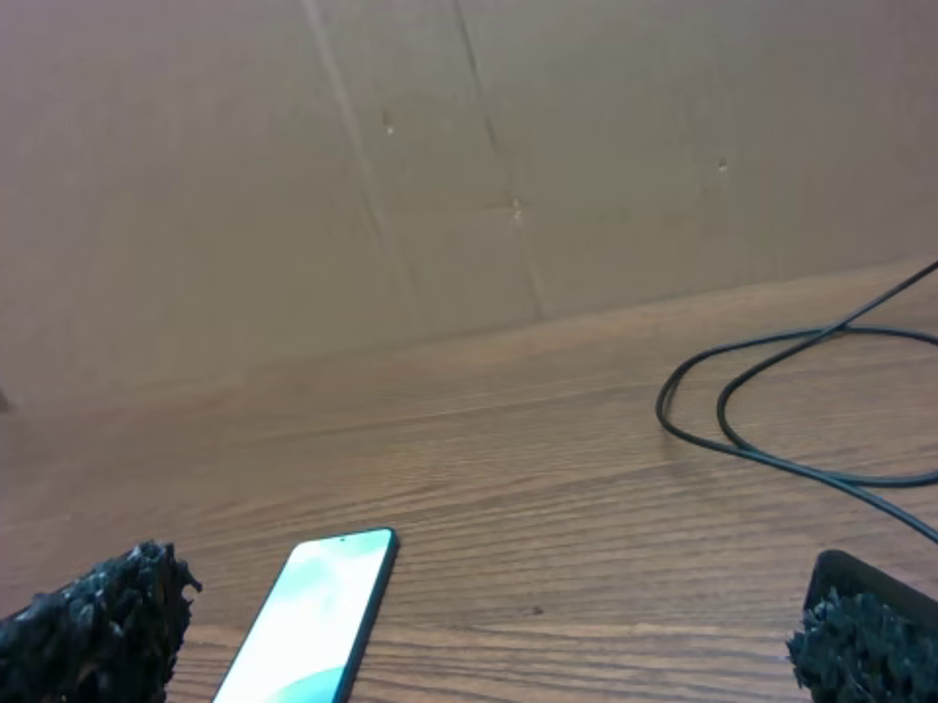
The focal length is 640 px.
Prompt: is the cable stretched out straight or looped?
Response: it's loosely looped on the surface.

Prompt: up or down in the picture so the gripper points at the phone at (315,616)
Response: down

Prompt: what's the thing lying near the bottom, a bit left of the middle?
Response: it's a phone lying face up.

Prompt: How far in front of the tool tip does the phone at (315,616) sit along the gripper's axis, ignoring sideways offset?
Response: around 18.9 centimetres

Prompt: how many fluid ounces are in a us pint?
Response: 16 fluid ounces

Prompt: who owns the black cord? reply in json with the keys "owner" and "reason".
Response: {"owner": null, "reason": "can't tell who owns it from a photo"}

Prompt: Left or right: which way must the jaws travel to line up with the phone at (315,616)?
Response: left

